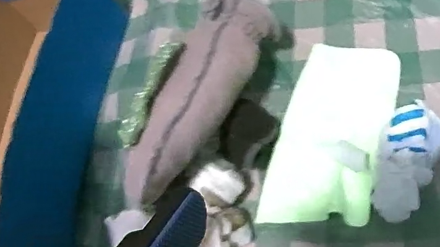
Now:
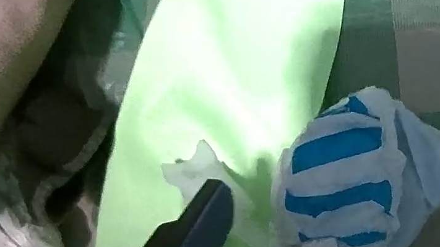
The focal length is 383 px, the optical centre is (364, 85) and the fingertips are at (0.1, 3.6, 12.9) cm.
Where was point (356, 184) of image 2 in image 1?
[415, 129]
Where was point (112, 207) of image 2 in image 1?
[277, 168]
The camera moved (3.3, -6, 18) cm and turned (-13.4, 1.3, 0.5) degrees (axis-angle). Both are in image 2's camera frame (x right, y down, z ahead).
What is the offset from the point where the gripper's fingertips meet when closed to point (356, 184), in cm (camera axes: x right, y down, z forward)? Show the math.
Same point in image 1: (415, 129)
Lens distortion: small
With the camera's turn undone = (415, 129) rotated by (13.4, -1.3, -0.5) degrees = (406, 39)
Disparity in y = 39 - 184 = -145 px
Pixels from centre = 39 - 85 = -46 px
Depth = (focal length * move down - pixels from centre * move ahead) / disparity = (383 * (-6) - (-46) * 18) / (-145) = (-2298 - (-828)) / (-145) = -1470 / (-145) = 10.1 cm
Right of the camera = (x - centre x) * depth / focal length = (356 - 364) * 10.1 / 383 = -0.2 cm
Down from the camera = (y - centre y) * depth / focal length = (184 - 85) * 10.1 / 383 = 2.6 cm
From the fingertips = (right, down, depth) - fingertips = (-0.2, 2.6, 10.1) - (0.1, 3.6, 12.9) = (-0.3, -1.0, -2.8) cm
Between the fingers? maybe
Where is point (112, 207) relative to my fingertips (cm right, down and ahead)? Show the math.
Same point in image 1: (277, 168)
Lens distortion: too large to triangulate
Depth ~ 14.0 cm
Right of the camera ~ -11.5 cm
Down from the camera ~ 5.6 cm
From the fingertips = (right, down, depth) - fingertips = (-11.5, 5.6, 14.0) - (0.1, 3.6, 12.9) = (-11.6, 2.0, 1.1) cm
Between the fingers? no
